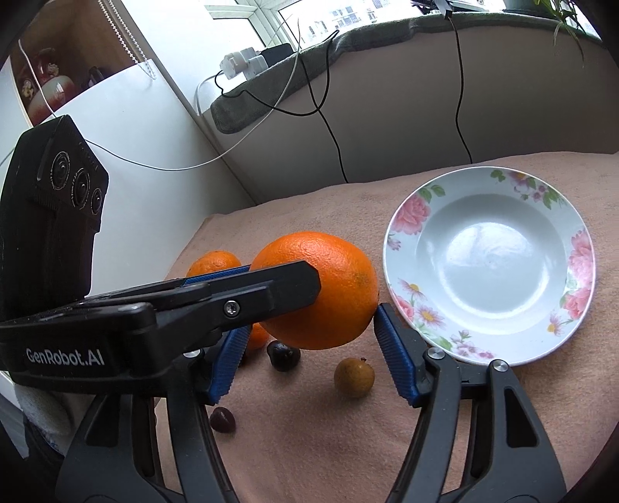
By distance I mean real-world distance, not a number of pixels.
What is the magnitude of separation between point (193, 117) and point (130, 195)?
0.239 m

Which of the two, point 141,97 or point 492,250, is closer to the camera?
point 492,250

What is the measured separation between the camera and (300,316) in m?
0.108

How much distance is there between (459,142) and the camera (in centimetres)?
32.5

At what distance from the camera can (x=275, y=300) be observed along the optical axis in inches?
3.23

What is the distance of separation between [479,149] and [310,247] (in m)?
0.397

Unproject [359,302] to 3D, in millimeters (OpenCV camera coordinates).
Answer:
(24, 28, 112)

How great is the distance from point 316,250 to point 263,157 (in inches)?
16.58

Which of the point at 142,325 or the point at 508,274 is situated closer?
the point at 142,325

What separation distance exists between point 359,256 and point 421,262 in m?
0.075

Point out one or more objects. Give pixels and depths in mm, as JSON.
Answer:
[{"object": "small brown fruit", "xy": [354, 377], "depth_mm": 129}, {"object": "plate", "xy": [402, 220], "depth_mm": 187}]

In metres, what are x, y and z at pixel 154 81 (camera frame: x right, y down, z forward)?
(-0.329, -0.343, 0.329)

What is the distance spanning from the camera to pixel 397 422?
0.111 meters

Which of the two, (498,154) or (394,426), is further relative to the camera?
(498,154)

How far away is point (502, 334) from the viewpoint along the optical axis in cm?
10.3

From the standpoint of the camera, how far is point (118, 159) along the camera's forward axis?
288 mm

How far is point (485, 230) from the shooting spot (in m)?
0.165

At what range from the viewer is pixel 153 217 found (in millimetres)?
355
